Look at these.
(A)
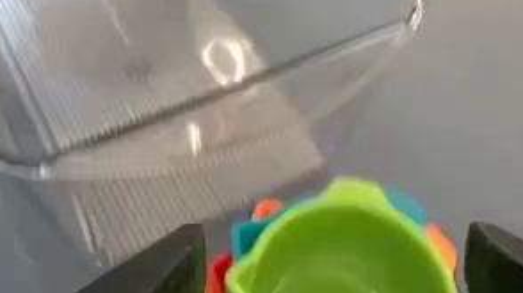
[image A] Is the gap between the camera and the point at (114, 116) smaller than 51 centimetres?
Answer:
yes
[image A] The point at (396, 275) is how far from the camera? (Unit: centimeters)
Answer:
about 18.9 centimetres
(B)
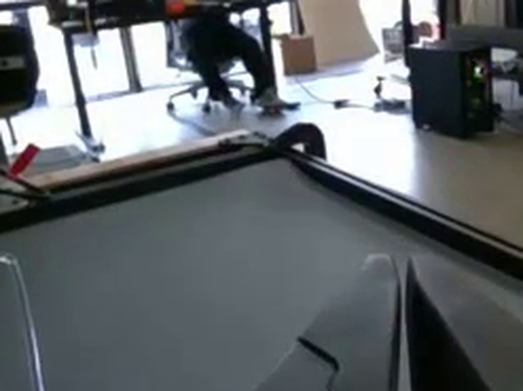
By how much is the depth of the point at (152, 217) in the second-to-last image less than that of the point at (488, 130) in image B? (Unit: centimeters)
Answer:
360.7 centimetres
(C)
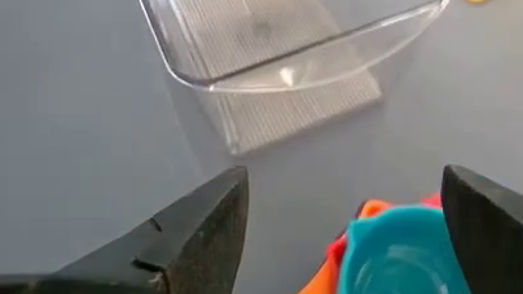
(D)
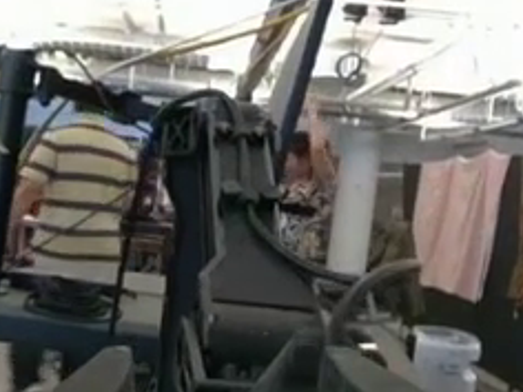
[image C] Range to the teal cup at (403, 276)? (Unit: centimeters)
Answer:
about 19.3 centimetres
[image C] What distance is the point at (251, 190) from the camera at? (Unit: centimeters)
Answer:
about 28.0 centimetres
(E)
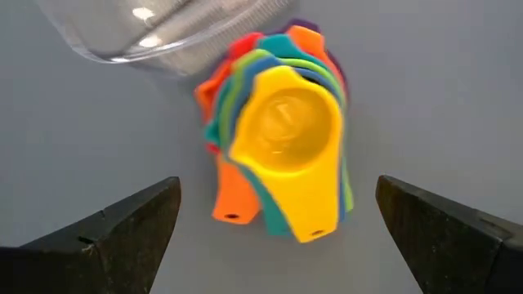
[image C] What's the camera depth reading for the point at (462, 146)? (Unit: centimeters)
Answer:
about 27.8 centimetres
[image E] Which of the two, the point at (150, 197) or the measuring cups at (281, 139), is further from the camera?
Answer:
the measuring cups at (281, 139)
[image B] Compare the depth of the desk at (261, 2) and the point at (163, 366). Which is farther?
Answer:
the desk at (261, 2)
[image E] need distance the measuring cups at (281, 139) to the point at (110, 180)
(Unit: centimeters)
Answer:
about 17.0 centimetres
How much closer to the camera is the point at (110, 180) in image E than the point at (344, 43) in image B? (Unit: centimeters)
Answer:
458.4 centimetres
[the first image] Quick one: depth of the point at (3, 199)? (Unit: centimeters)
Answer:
about 27.3 centimetres
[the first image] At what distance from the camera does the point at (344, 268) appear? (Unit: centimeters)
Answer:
about 19.3 centimetres
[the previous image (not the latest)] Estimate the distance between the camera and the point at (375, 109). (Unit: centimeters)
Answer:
about 517.7 centimetres
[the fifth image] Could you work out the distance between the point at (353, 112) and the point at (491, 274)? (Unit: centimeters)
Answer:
about 16.4 centimetres
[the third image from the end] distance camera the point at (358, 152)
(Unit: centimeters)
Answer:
about 28.4 centimetres
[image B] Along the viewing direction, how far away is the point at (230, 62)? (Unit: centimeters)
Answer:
about 450.0 centimetres
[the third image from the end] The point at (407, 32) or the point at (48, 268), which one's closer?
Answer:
the point at (48, 268)
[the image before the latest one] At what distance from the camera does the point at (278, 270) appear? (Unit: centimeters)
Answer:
about 40.9 centimetres
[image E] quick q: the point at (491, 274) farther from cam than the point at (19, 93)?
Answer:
no
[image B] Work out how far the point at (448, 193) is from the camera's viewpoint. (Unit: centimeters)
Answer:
about 296.2 centimetres
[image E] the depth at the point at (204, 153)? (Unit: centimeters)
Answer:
about 22.3 centimetres
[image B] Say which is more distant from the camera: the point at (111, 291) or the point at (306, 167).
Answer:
the point at (306, 167)
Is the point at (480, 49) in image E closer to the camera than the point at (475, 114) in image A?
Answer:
yes
